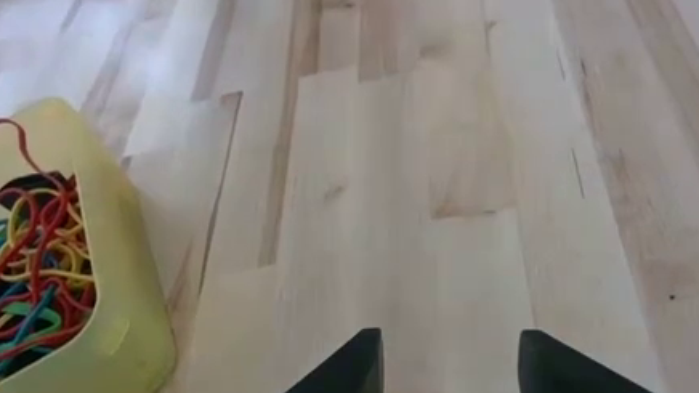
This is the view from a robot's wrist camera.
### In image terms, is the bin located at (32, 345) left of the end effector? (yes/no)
yes

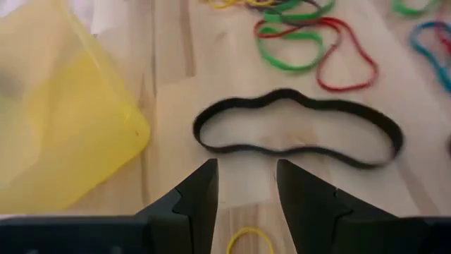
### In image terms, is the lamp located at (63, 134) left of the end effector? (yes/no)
yes

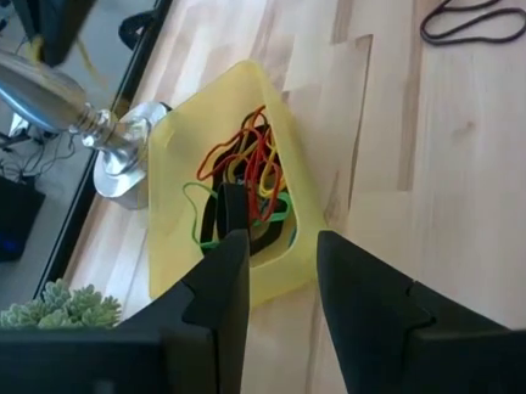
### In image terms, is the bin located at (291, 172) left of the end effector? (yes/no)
no

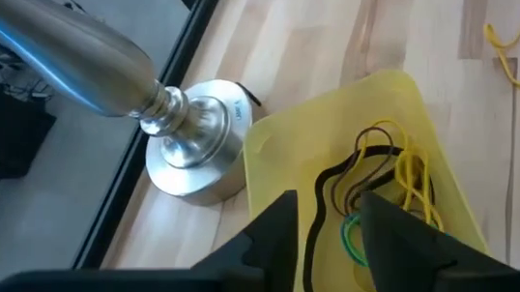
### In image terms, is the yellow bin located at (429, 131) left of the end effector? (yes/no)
no

